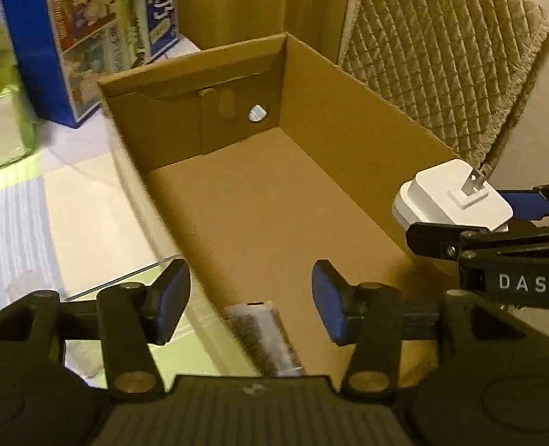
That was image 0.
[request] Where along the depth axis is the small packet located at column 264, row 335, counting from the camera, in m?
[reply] 0.298 m
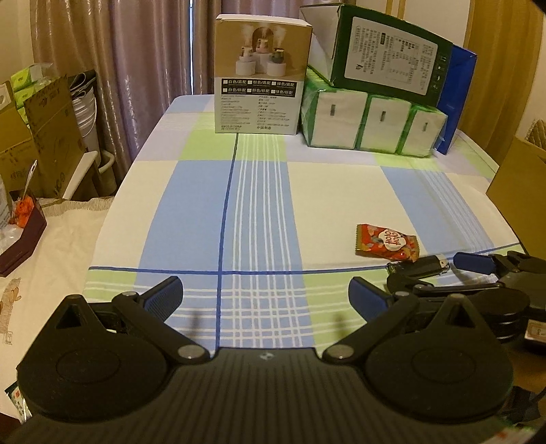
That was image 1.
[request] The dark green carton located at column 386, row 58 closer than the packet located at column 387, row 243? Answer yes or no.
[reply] no
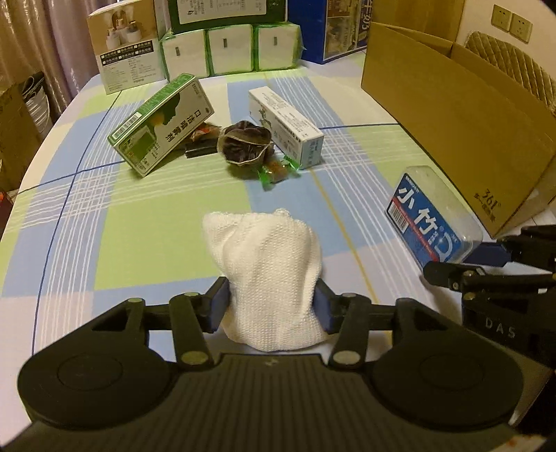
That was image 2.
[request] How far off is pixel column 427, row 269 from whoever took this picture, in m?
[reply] 0.161 m
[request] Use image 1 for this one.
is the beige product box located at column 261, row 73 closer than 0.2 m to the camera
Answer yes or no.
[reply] no
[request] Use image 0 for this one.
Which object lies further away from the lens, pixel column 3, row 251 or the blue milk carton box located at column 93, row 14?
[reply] the blue milk carton box located at column 93, row 14
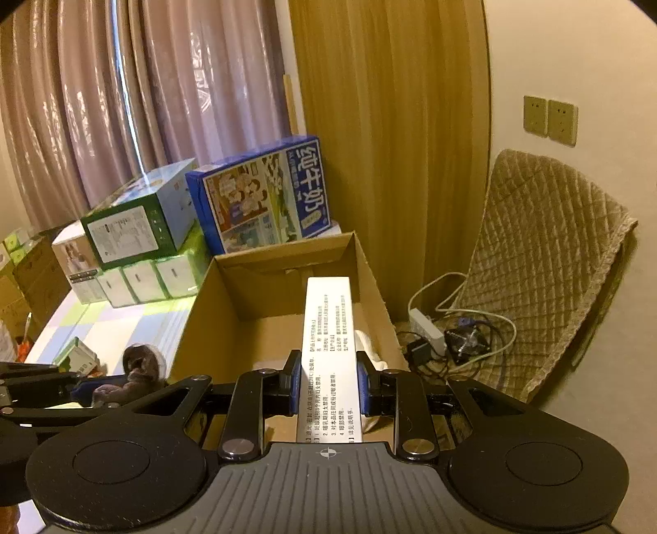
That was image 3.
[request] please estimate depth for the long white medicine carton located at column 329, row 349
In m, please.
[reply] 0.132 m
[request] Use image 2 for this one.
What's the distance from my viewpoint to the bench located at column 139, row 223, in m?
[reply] 0.221 m
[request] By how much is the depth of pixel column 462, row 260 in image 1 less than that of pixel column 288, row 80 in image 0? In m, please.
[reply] 0.227 m
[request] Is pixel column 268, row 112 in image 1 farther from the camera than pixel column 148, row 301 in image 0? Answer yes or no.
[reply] yes
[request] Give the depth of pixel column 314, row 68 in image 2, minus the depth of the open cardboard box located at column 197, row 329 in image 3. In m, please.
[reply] 0.116 m
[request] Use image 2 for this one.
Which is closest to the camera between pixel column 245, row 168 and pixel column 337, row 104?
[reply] pixel column 245, row 168
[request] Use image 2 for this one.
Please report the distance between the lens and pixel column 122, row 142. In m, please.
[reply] 0.220 m
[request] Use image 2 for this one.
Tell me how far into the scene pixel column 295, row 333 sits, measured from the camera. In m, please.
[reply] 0.131 m
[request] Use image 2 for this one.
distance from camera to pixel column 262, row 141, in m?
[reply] 0.238 m
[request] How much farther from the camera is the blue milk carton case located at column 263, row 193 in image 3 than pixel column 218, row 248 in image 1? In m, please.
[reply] 0.348 m
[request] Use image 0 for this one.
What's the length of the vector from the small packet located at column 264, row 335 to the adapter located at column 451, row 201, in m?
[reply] 0.168 m
